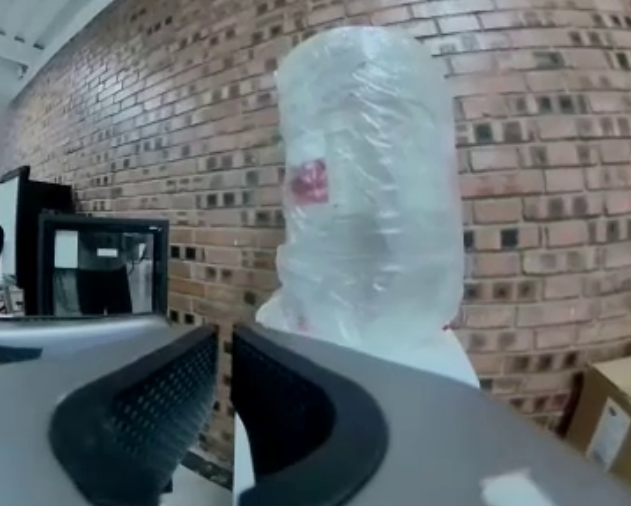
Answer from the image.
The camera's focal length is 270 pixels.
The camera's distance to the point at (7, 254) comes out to 55 cm.
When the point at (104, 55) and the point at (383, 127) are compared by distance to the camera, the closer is the point at (383, 127).
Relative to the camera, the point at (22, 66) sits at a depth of 118 cm.
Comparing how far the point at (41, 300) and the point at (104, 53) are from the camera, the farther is the point at (104, 53).
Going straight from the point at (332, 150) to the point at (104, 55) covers 153 cm.
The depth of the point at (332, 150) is 30 cm.
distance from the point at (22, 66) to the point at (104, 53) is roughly 202 cm
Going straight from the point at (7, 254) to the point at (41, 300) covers 39 cm.
